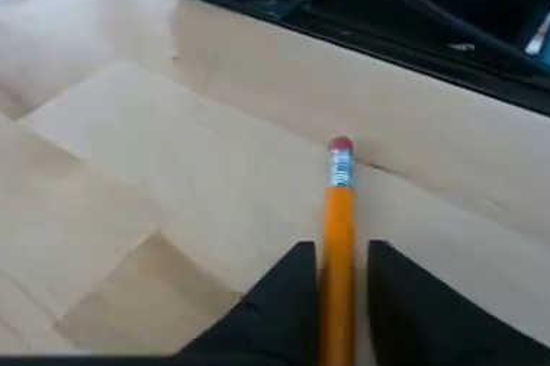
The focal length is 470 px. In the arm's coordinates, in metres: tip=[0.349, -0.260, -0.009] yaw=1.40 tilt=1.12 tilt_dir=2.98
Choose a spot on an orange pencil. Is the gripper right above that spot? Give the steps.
Orange pencil: pixel (338, 196)
Where the gripper would land: (347, 267)
Offset right in the picture ≈ -0.002 m
Offset up in the picture ≈ 0.007 m
Picture right, in the arm's axes = (cos(yaw), sin(yaw)) = (cos(1.40), sin(1.40)) = (0.170, 0.985)
Picture up, in the arm's axes = (-sin(yaw), cos(yaw)) = (-0.985, 0.170)
Move = offset right · picture right + offset up · picture up = -0.002 · (0.170, 0.985) + 0.007 · (-0.985, 0.170) = (-0.007, -0.001) m
Target = tip + move = (0.349, -0.260) + (-0.007, -0.001) = (0.342, -0.261) m
Distance to move = √((-0.007)² + (-0.001)²) = 0.007 m
Lined up (within 0.02 m)? 0.007 < 0.02, so yes
